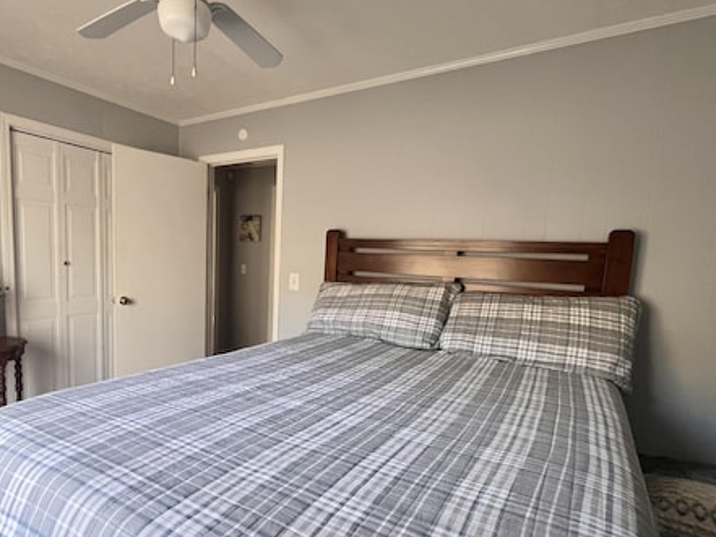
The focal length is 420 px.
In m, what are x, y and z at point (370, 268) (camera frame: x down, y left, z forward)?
(0.01, -0.06, 2.76)

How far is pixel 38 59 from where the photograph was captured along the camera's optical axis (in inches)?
92.7

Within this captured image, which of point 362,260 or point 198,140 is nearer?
point 362,260

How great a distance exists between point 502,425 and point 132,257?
2.77 meters

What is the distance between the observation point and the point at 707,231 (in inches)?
83.8

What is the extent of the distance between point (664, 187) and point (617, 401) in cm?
113

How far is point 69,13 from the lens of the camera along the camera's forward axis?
1.93 m

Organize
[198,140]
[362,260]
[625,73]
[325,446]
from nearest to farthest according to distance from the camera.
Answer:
[325,446] → [625,73] → [362,260] → [198,140]

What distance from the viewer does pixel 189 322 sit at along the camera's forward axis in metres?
3.37

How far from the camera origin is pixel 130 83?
2.72 meters

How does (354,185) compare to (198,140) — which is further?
(198,140)

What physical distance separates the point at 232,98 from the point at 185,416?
2.58 m

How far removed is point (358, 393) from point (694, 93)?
204 centimetres

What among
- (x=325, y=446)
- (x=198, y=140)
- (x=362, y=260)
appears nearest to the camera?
(x=325, y=446)

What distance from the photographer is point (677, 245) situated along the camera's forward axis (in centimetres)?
217

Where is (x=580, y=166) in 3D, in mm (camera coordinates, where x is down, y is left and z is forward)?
(-497, -1087, 2345)

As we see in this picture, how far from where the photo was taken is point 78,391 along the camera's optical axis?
118cm

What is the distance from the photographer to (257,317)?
15.0ft

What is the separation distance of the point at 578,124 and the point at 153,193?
9.03 feet

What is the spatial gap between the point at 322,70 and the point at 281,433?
2275mm

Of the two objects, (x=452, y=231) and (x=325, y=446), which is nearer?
(x=325, y=446)

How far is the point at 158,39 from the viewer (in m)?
2.16

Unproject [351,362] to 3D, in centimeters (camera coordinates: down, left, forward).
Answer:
(42, 4, 181)
